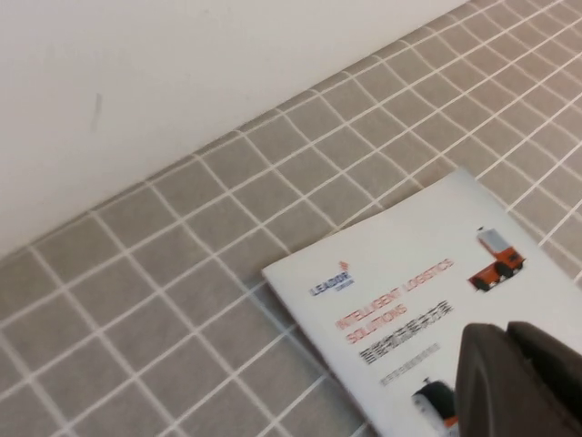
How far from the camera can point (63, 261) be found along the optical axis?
41.3cm

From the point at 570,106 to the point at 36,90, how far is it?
547mm

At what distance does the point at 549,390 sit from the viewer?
0.086 meters

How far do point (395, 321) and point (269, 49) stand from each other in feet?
0.793

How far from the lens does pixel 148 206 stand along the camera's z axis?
453 millimetres

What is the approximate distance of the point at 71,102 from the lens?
341 mm

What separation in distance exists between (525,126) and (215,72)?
345 mm

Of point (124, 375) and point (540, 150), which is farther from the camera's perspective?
point (540, 150)

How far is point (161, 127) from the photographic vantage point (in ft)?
1.386

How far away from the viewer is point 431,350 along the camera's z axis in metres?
0.410

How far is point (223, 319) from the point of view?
0.404 meters

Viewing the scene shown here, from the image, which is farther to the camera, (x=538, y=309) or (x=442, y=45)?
(x=442, y=45)

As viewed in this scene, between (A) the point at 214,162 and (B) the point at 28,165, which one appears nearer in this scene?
(B) the point at 28,165

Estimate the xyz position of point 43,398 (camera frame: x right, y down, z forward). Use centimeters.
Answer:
(-15.7, 11.1, 35.6)

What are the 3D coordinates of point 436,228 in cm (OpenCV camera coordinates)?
(13.0, 0.3, 48.2)

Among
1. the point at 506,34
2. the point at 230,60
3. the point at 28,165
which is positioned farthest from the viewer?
the point at 506,34

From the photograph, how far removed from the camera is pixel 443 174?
20.68 inches

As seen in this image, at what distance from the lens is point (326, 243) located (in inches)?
17.95

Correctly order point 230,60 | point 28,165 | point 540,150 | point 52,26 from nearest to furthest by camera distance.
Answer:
point 52,26, point 28,165, point 230,60, point 540,150

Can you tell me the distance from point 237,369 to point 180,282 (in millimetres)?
81

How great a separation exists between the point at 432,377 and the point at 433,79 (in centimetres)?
34.9

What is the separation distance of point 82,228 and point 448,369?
297 mm

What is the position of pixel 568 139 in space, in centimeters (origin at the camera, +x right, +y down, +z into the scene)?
(29.4, -9.0, 57.9)
